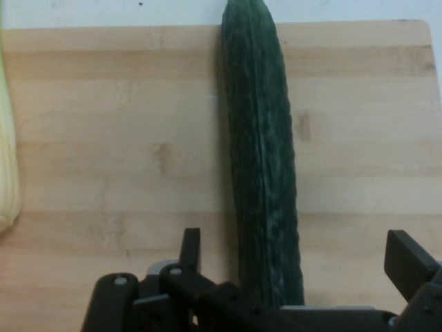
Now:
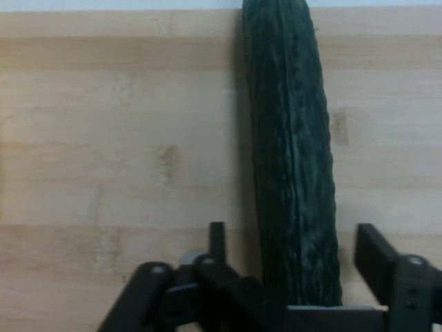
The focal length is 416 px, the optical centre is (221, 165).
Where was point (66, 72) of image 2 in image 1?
[74, 82]
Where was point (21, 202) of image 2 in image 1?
[40, 192]
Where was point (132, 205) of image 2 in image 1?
[133, 193]
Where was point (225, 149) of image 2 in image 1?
[209, 145]
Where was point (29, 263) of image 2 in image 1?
[48, 242]
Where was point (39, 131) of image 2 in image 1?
[52, 132]
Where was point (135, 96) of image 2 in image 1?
[133, 101]
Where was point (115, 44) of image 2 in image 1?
[115, 57]
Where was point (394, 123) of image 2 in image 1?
[348, 122]
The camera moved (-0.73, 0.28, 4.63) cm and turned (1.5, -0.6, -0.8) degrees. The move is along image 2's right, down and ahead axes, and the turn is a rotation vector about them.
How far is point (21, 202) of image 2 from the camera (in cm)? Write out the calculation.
Same point in image 1: (40, 192)
Lens distortion: small
With the camera's turn undone = (40, 192) rotated by (-1.5, 0.6, 0.8) degrees = (44, 200)
Disparity in x = 44 − 21 = 23 px
Pixels from centre = 44 − 221 = -177 px
Depth = (focal length × move right − pixels from centre × move ahead) / disparity = (416 × (-0.73) − (-177) × 4.63) / 23 = (-303.68 − (-819.51)) / 23 = 515.83 / 23 = 22.4 cm
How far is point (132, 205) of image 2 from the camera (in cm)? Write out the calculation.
Same point in image 1: (133, 193)
Lens distortion: small
With the camera's turn undone = (133, 193) rotated by (-1.5, 0.6, 0.8) degrees = (137, 203)
Disparity in x = 137 − 132 = 5 px, too small to triangulate
Estimated depth ≈ 22.6 cm
